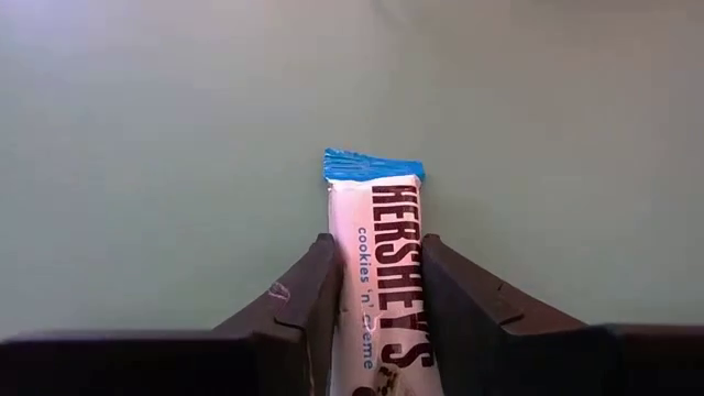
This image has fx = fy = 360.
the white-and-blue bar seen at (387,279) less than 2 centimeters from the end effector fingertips yep
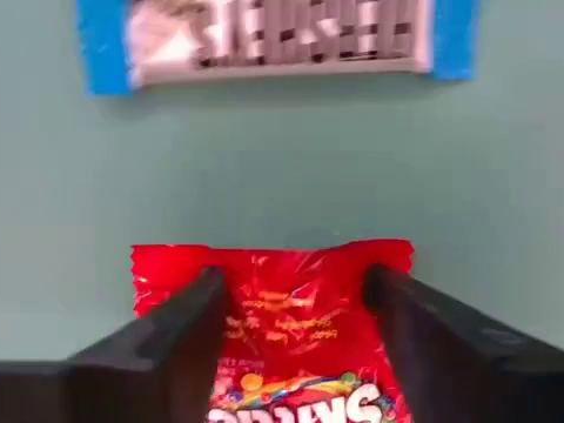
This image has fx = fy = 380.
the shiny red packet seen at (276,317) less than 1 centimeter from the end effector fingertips nope
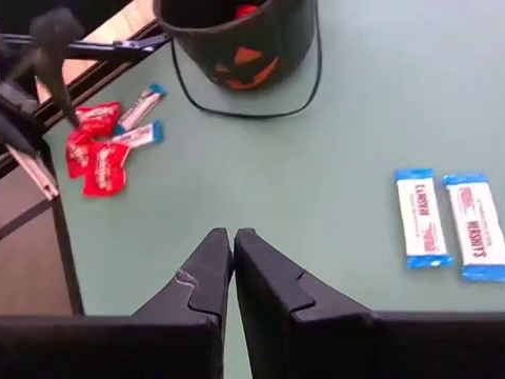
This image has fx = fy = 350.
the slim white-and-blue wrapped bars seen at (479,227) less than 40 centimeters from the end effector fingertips yep
